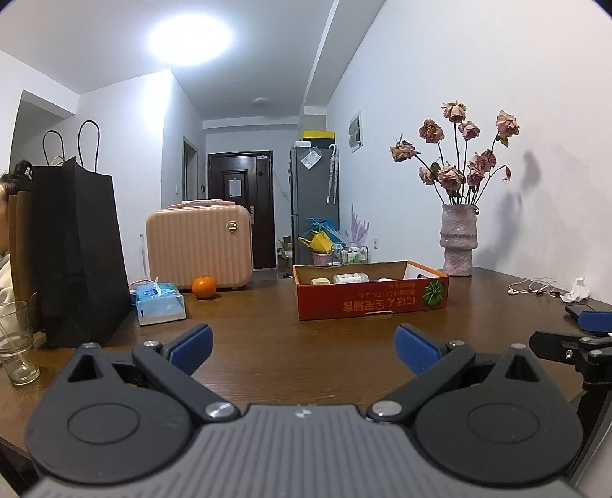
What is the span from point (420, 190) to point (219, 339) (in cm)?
141.1

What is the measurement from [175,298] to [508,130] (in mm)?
981

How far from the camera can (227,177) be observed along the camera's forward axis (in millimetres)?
4835

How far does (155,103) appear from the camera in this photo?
2519mm

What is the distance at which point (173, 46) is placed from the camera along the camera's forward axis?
207.5cm

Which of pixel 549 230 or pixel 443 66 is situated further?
pixel 443 66

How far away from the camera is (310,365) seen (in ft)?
1.229

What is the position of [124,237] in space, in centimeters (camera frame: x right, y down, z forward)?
(-195.7, -18.7, 265.3)

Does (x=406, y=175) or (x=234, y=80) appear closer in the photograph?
(x=406, y=175)

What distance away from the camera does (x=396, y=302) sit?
1.822 feet

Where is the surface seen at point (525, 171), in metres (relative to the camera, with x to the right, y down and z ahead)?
(0.740, -0.280, 0.717)

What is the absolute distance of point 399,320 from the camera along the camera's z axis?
51.8 centimetres

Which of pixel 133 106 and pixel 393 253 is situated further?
pixel 133 106

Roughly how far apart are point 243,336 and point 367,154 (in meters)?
2.191

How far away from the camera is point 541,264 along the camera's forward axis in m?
0.686

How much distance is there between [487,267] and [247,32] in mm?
2748

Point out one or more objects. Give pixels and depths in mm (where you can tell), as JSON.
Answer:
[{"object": "black paper bag", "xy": [77, 249], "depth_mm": 359}, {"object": "drinking glass", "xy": [15, 341]}, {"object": "orange", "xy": [204, 287], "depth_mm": 689}, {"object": "pink ribbed suitcase", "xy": [198, 244], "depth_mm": 749}, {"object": "blue tissue pack", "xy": [160, 302], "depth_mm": 520}, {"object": "red cardboard box", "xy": [367, 298], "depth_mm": 549}]

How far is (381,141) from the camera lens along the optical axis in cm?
198.2
